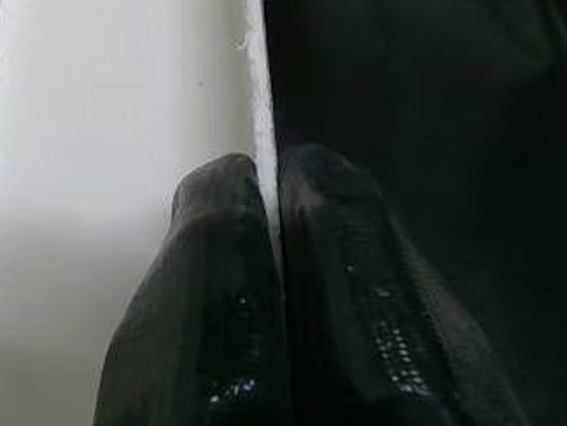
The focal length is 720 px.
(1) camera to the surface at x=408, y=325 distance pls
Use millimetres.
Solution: Roughly 65 millimetres.
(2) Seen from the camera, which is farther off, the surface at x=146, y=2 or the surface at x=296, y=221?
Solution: The surface at x=146, y=2.
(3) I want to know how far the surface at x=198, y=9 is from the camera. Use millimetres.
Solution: Roughly 157 millimetres.
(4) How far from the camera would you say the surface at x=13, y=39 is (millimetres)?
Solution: Roughly 166 millimetres.
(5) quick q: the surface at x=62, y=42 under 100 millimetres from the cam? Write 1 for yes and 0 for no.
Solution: 0
